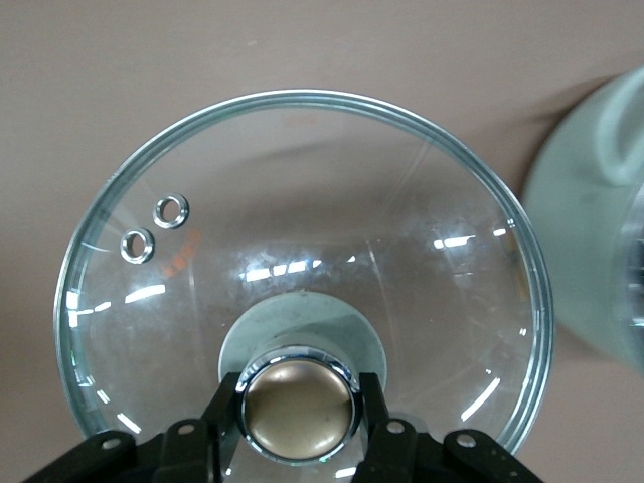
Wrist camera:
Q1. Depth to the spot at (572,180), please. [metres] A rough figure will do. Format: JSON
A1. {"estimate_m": 0.26}

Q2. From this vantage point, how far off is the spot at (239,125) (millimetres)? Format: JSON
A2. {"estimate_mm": 272}

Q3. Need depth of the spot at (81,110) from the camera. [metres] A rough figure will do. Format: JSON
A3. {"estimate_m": 0.31}

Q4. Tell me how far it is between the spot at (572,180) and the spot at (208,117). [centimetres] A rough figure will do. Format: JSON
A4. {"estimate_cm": 24}

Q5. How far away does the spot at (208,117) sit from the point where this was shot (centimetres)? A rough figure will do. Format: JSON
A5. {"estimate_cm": 18}

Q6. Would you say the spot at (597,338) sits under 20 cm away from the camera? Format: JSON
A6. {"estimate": false}

